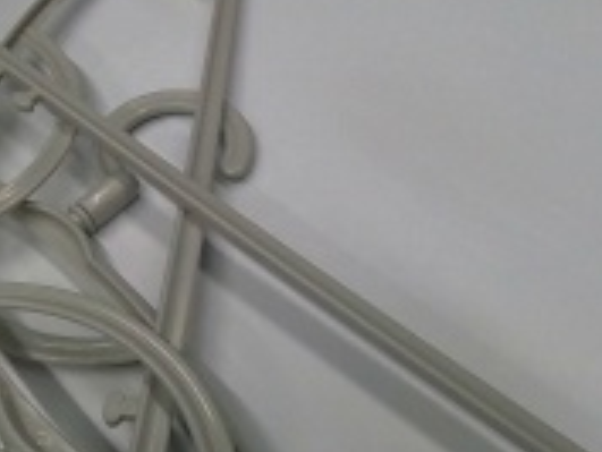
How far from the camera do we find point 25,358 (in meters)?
0.242

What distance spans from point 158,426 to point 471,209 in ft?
0.471

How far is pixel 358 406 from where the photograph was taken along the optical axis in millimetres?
240

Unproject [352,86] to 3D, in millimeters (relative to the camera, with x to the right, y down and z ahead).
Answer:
(22, -62, 329)

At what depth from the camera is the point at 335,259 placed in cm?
27.3

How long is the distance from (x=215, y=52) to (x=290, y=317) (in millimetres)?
137

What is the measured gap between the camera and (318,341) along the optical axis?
0.253 m

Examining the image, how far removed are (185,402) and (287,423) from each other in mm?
41

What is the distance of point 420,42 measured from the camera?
0.348m

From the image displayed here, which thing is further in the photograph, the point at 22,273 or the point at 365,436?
the point at 22,273

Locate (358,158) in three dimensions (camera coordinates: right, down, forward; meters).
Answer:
(0.023, -0.028, 0.303)

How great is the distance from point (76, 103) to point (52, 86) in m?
0.013

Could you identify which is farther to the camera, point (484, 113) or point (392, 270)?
point (484, 113)

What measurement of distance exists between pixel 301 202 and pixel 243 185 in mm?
24

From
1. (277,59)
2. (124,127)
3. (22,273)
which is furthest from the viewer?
(277,59)

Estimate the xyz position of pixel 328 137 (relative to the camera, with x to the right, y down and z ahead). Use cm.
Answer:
(1.1, -3.7, 30.9)

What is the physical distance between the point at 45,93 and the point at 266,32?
111 millimetres

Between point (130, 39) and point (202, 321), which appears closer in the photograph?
point (202, 321)

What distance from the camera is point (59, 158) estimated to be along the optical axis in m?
0.282

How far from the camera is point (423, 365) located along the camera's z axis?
0.818ft

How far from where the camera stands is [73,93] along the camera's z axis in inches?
11.94

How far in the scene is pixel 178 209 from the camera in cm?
27.8

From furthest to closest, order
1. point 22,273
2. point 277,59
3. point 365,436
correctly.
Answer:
point 277,59
point 22,273
point 365,436
